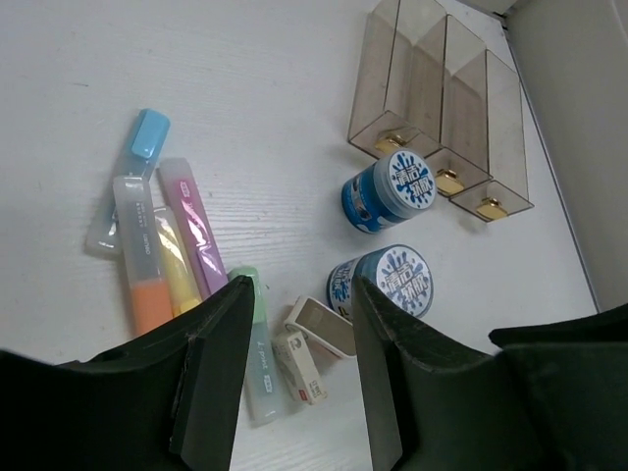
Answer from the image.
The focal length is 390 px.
**Question:** Considering only the image's vertical axis, to reach the small white box at (292, 355), which way does the round blue-and-white jar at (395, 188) need to move? Format: JSON
**Answer:** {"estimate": "down"}

**Question:** To place the green highlighter at (265, 397) at the round blue-and-white jar, which direction across the image would it travel, left or right? Format: JSON
**Answer:** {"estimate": "right"}

**Question:** Is the gripper to the left or right of the purple highlighter at (183, 200) in the image? Format: JSON
**Answer:** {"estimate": "right"}

**Question:** Based on the image, should the gripper go right or left to steer clear of the small white box at (292, 355)? Format: JSON
**Answer:** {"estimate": "right"}

**Question:** Does forward motion of 20 millimetres put the gripper's fingertips on the near side of the point level with the small white box at (292, 355)? Format: JSON
**Answer:** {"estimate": true}

**Question:** If the robot picked up the purple highlighter at (183, 200), which way would it have to carry it in the image to reach the green highlighter at (265, 397), down or up? Format: JSON
**Answer:** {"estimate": "down"}

